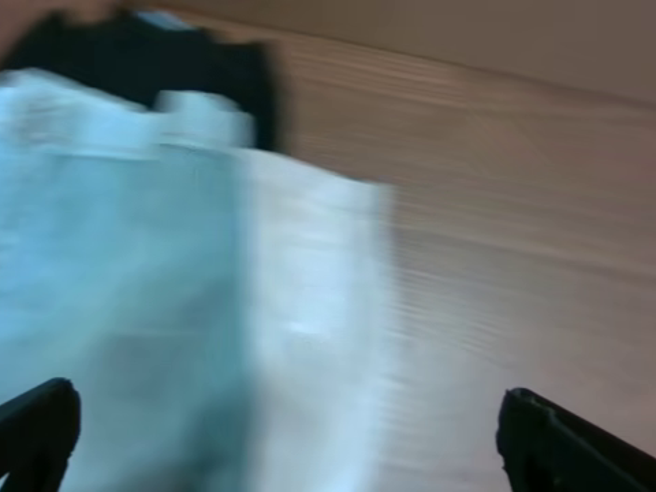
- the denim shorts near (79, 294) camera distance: 26.4cm
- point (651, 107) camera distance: 42.5cm
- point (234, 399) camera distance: 26.7cm
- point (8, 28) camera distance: 35.5cm
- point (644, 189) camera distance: 40.3cm
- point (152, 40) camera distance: 33.9cm
